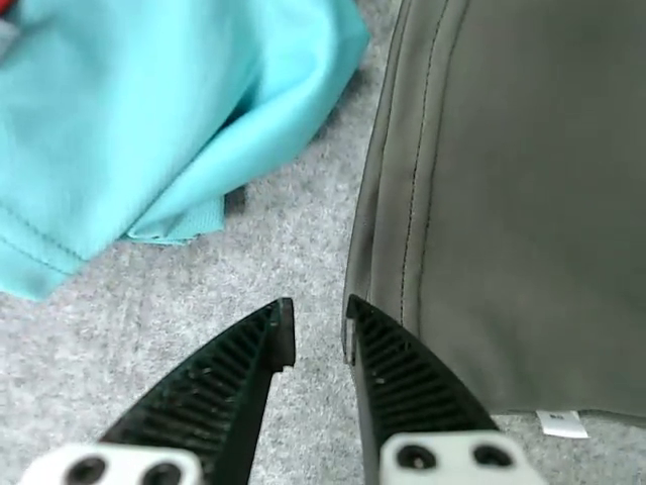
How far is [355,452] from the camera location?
0.191 meters

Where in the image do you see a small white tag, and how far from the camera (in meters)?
(562, 422), 0.182 meters

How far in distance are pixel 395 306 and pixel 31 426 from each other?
159mm

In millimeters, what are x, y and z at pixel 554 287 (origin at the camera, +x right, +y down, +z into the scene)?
(92, 19, 174)

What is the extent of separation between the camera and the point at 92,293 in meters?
0.178

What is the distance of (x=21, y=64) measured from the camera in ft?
0.327

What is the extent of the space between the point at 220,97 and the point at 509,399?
151mm

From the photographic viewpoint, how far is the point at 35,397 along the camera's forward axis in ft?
0.621

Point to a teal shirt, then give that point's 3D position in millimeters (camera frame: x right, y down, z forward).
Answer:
(151, 111), at (-40, -31, 115)

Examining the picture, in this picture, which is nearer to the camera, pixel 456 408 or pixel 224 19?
pixel 456 408

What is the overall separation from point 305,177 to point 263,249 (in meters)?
0.031

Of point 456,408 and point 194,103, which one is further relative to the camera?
point 194,103

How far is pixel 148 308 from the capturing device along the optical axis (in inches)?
7.05

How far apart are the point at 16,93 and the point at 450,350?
157 mm

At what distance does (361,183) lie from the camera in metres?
0.168

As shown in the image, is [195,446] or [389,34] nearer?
[195,446]

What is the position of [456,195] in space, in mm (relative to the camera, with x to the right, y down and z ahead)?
(54, -15, 169)

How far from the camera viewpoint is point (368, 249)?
172mm

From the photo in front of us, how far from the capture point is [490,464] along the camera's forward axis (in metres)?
0.075
